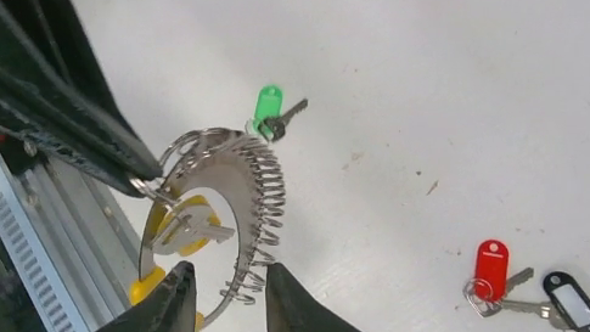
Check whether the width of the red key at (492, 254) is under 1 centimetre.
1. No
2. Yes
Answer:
1
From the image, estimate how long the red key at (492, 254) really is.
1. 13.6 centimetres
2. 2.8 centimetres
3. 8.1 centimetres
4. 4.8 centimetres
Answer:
4
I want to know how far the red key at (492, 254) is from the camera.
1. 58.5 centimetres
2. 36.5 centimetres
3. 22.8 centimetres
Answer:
2
